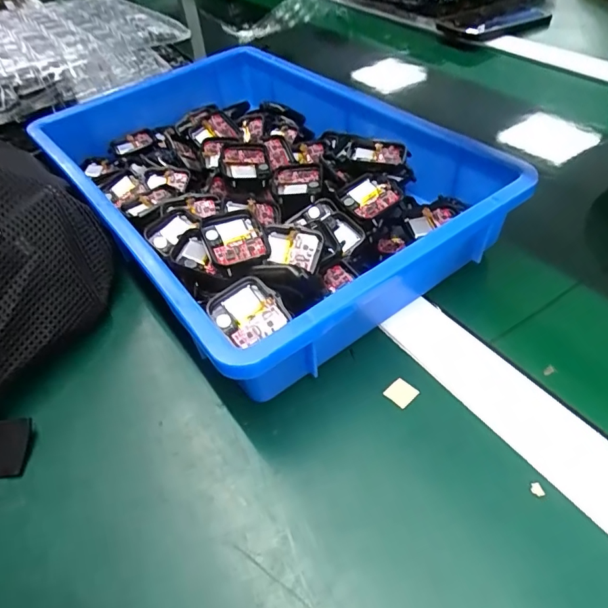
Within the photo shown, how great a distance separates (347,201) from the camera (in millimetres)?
337

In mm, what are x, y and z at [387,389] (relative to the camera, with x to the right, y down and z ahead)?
(50, 51, 284)

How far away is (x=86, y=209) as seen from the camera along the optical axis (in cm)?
33.8

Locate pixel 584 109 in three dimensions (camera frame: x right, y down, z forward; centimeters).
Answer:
(55.9, -38.7, 94.4)

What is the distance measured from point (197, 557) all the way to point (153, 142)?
1.189 ft

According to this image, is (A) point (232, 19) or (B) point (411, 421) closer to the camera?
(B) point (411, 421)

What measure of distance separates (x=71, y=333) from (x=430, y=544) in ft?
0.827

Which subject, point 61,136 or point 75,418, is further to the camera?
point 61,136

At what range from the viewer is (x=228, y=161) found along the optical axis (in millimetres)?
365

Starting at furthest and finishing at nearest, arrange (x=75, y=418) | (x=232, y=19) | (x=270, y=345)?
(x=232, y=19) → (x=75, y=418) → (x=270, y=345)

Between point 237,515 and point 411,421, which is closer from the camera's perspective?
point 237,515

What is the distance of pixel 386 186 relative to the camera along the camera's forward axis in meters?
0.332

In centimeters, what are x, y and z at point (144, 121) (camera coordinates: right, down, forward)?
(-16.0, -18.3, 47.5)

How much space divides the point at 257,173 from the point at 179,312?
0.150m

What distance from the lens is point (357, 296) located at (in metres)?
0.255

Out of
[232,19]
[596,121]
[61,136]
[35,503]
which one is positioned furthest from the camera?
[232,19]

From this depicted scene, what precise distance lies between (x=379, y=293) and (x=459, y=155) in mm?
162

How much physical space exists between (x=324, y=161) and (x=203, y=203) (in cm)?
10.0

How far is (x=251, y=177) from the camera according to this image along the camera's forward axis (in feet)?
1.159

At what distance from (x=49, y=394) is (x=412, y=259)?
0.777 ft

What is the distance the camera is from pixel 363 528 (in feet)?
0.767

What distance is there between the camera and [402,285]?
0.287 metres

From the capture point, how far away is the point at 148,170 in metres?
0.413
